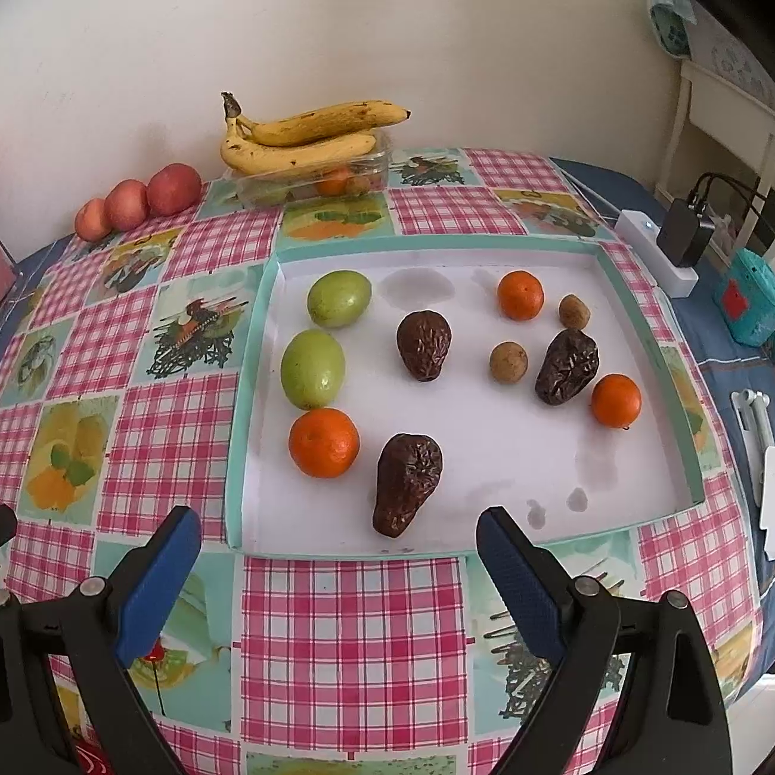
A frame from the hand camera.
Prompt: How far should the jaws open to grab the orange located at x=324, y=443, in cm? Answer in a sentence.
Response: The width of the orange located at x=324, y=443 is 4 cm.

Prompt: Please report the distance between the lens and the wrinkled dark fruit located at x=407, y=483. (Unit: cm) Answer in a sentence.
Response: Looking through the camera, the wrinkled dark fruit located at x=407, y=483 is about 17 cm away.

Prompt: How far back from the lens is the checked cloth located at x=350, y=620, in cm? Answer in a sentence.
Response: The range from the camera to the checked cloth located at x=350, y=620 is 17 cm.

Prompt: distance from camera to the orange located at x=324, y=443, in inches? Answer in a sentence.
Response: Looking through the camera, the orange located at x=324, y=443 is about 7 in away.

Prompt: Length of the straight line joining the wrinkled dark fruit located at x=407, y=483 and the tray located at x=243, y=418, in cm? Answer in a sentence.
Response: Taking depth into account, the wrinkled dark fruit located at x=407, y=483 and the tray located at x=243, y=418 are 10 cm apart.

